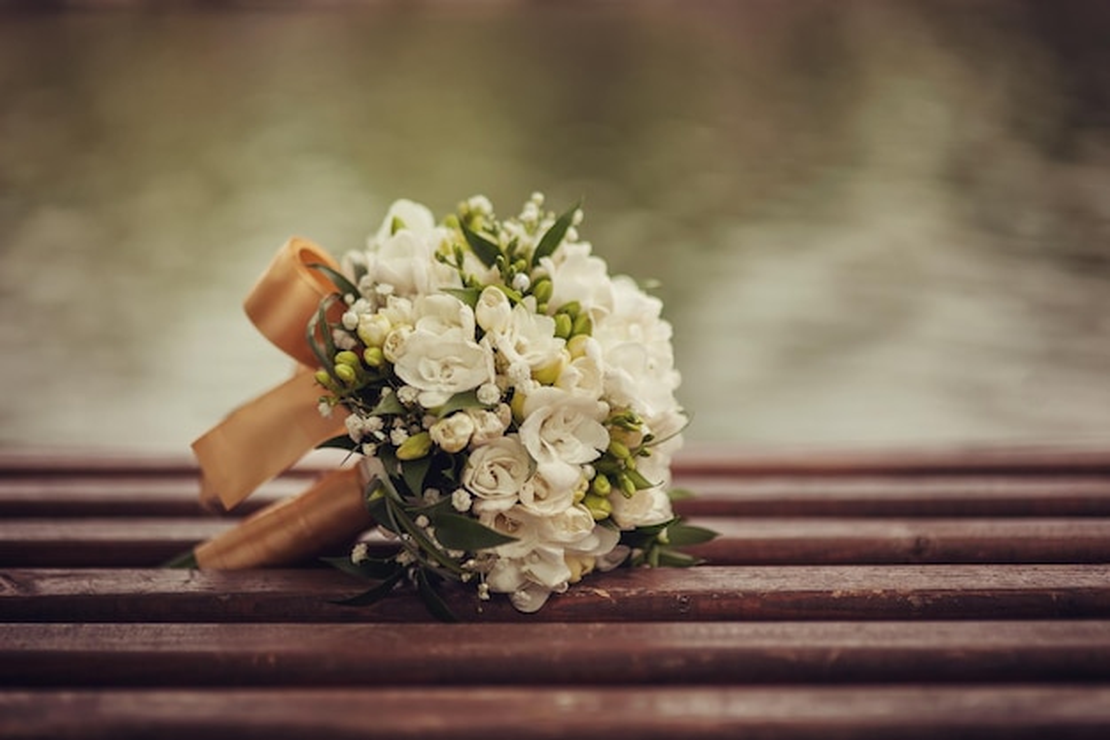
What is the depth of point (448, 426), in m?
0.945
